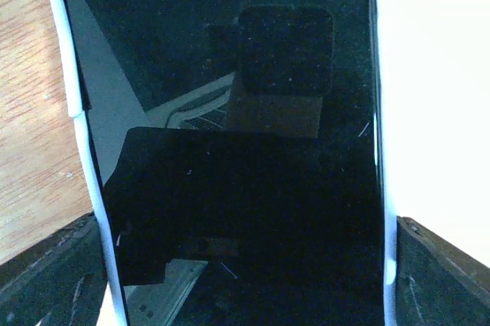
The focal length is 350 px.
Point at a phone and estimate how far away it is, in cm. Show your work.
Location: (219, 20)
Endpoints: (76, 126), (379, 101)
Size in the image = √((379 − 76)² + (126 − 101)²) = 304 px
True size ≈ 7.5 cm
Depth = focal length × true size ÷ size in the image = 350 × 7.5 ÷ 304 = 8.6 cm
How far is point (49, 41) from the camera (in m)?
0.089
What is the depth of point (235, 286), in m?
0.094
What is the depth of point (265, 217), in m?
0.090
